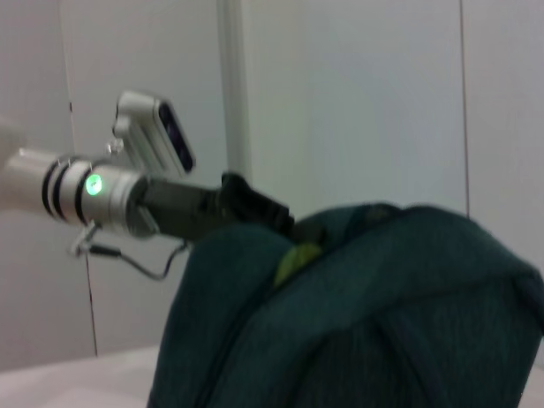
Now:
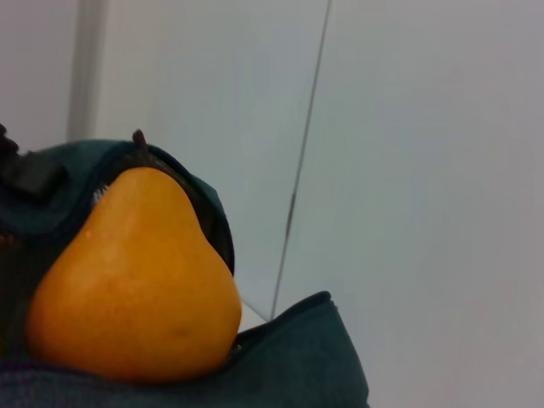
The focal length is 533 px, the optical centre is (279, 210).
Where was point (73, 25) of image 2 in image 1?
[226, 127]
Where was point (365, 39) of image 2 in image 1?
[503, 65]
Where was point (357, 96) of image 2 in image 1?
[507, 113]
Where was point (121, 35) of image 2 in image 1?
[271, 124]
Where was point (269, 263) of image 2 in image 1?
hidden
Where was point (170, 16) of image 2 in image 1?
[315, 96]
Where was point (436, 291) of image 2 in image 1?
out of view
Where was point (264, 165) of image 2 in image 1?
[430, 193]
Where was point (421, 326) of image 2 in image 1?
out of view
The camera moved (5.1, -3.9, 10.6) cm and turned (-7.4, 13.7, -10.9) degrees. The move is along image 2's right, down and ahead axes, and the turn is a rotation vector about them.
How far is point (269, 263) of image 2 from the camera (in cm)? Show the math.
In image 1: hidden, so can't triangulate
Estimated depth ≈ 58.0 cm
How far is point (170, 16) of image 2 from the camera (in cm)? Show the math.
In image 1: (315, 96)
Lens distortion: small
Corrected for the turn = (315, 96) rotated by (7.4, -13.7, 10.9) degrees = (215, 17)
Parallax in x = 215 - 170 = 45 px
Pixels from centre = 215 - 279 = -64 px
Depth = (focal length · move right - pixels from centre · move ahead) / parallax = (533 · 5.1 - (-64) · 10.6) / 45 = (2718.3 - (-678.4)) / 45 = 3396.7 / 45 = 75.5 cm
